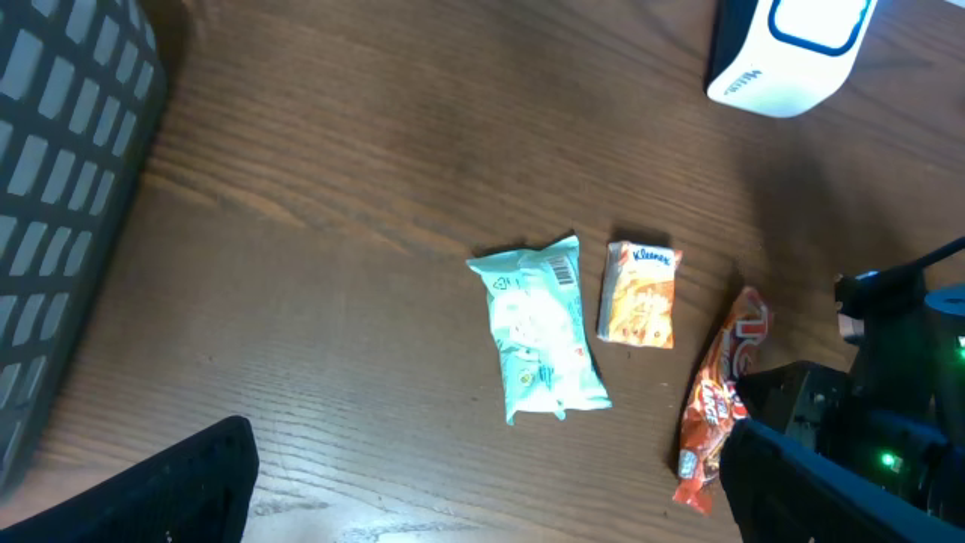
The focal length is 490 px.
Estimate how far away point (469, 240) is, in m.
0.363
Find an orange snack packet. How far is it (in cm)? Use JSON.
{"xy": [635, 323], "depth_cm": 34.8}
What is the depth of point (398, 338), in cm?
35.0
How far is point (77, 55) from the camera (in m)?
0.223
